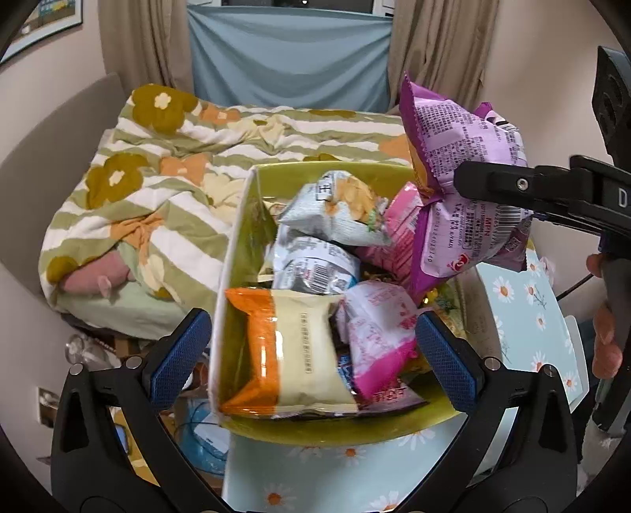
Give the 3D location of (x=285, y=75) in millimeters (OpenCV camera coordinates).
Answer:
(-168, -967, 1172)

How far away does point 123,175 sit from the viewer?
627mm

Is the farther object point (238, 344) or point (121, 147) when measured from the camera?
point (121, 147)

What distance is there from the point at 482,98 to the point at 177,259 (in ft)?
5.527

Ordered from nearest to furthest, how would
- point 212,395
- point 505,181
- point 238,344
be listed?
point 505,181 < point 212,395 < point 238,344

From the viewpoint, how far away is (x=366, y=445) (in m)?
0.209

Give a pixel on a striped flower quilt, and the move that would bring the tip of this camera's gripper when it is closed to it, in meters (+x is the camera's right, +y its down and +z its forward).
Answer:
[158,190], offset (-0.459, -0.189, 0.470)

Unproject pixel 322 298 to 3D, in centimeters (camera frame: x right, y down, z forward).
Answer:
(0.7, 4.6, 19.4)

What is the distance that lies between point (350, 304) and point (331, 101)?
1.463 m

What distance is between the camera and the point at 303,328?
0.534 feet

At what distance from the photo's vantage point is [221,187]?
2.291 feet

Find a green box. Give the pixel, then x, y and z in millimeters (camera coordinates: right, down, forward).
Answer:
(335, 432), at (16, 144, 143)

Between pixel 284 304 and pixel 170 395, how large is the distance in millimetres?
116

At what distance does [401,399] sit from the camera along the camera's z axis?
172 millimetres

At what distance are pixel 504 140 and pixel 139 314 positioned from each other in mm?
759

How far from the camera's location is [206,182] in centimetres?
70.0

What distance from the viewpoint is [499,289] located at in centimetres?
35.1

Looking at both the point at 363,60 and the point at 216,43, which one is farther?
the point at 363,60

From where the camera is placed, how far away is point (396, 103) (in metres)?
1.193
